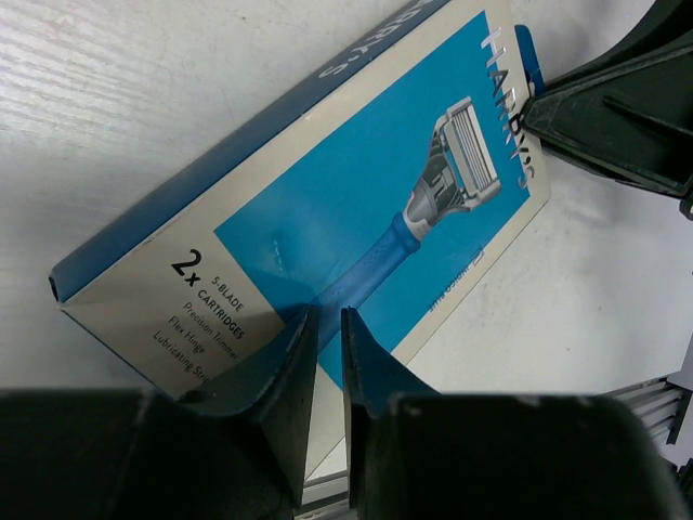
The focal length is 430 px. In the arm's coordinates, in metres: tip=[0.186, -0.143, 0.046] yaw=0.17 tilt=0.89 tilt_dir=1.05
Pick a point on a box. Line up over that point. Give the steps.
Box: pixel (371, 194)
Where the gripper would land: (329, 313)
Error right in the picture ~ 0.017 m
Error up in the picture ~ 0.041 m
Picture right, in the arm's axes = (cos(yaw), sin(yaw)) = (cos(0.17), sin(0.17)) = (0.986, 0.169)
Picture up, in the arm's axes = (-sin(yaw), cos(yaw)) = (-0.169, 0.986)
Move = error right * picture right + error up * picture up = 0.017 * (0.986, 0.169) + 0.041 * (-0.169, 0.986) = (0.010, 0.043) m
Target = tip + move = (0.186, -0.143) + (0.010, 0.043) = (0.196, -0.100) m
Length of the move = sqrt(0.010**2 + 0.043**2) = 0.044 m
Lined up to begin with (within 0.02 m)? 0.044 >= 0.02, so no
